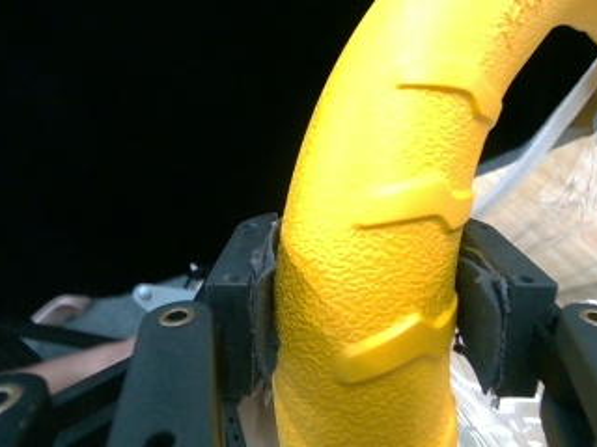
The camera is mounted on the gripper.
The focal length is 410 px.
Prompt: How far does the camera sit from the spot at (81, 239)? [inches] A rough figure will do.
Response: ~51 in

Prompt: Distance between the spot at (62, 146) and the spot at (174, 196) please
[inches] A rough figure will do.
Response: ~12 in

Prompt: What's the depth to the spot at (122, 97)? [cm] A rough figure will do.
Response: ~104 cm

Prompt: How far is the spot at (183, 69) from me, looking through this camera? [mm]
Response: ~1024 mm

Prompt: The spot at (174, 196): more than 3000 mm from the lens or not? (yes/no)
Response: No

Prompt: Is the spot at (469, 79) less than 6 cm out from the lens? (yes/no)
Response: No

